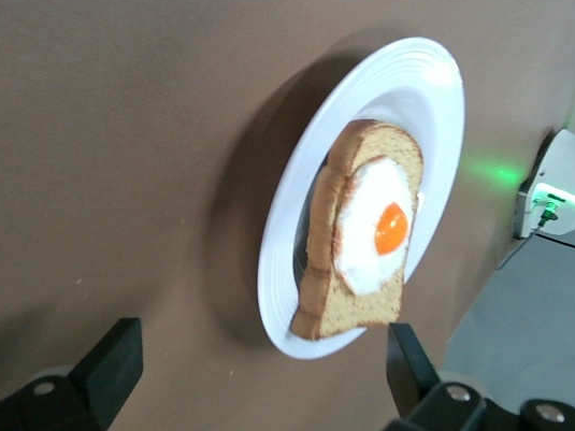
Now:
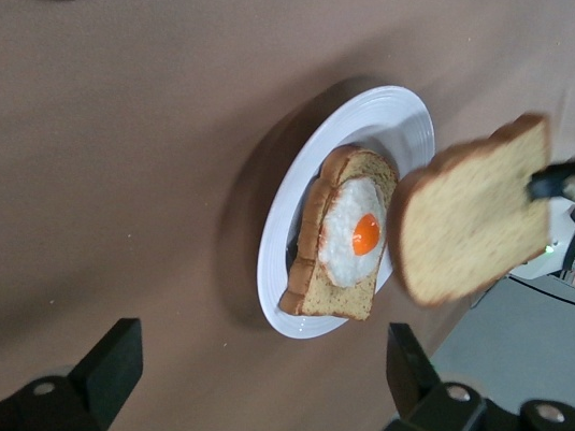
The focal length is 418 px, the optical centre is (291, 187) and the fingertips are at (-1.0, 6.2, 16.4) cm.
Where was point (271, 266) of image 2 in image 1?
[276, 286]
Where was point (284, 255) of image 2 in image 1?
[291, 265]
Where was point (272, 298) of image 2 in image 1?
[280, 320]
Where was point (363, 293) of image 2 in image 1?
[390, 293]
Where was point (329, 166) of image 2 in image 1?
[338, 149]
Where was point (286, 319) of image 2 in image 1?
[299, 343]
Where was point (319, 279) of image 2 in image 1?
[338, 292]
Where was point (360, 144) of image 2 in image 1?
[374, 116]
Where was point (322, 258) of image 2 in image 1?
[340, 267]
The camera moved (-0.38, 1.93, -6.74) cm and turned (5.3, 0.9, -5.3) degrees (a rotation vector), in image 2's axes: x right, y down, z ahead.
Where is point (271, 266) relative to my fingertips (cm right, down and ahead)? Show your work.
Match in image 1: (276, 286)
Lens distortion: small
Without the rotation = (276, 286) rotated by (-5.3, -0.9, 5.3) degrees = (258, 326)
Parallax in y = 326 − 266 = 60 px
Pixels from centre = 326 − 187 = 139 px
Depth = (focal length × move down − pixels from centre × move ahead) / parallax = (418 × 1.93 − 139 × (-6.74)) / 60 = (806.74 − (-936.86)) / 60 = 1743.6 / 60 = 29.1 cm
Right of the camera = (x − centre x) × depth / focal length = (271 − 291) × 29.1 / 418 = -1.4 cm
Down from the camera = (y − centre y) × depth / focal length = (266 − 187) × 29.1 / 418 = 5.5 cm
From the fingertips = (right, down, depth) − fingertips = (-1.4, 5.5, 29.1) − (-1.0, 6.2, 16.4) = (-0.4, -0.7, 12.7) cm
Between the fingers? no
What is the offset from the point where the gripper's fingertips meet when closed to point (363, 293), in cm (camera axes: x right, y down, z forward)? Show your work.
Match in image 1: (390, 293)
Lens distortion: small
Without the rotation = (390, 293) rotated by (-5.3, -0.9, 5.3) degrees = (374, 344)
Parallax in y = 344 − 293 = 51 px
Pixels from centre = 344 − 187 = 157 px
Depth = (focal length × move down − pixels from centre × move ahead) / parallax = (418 × 1.93 − 157 × (-6.74)) / 51 = (806.74 − (-1058.18)) / 51 = 1864.92 / 51 = 36.6 cm
Right of the camera = (x − centre x) × depth / focal length = (363 − 291) × 36.6 / 418 = 6.3 cm
Down from the camera = (y − centre y) × depth / focal length = (293 − 187) × 36.6 / 418 = 9.3 cm
From the fingertips = (right, down, depth) − fingertips = (6.3, 9.3, 36.6) − (-1.0, 6.2, 16.4) = (7.3, 3.1, 20.2) cm
Between the fingers? no
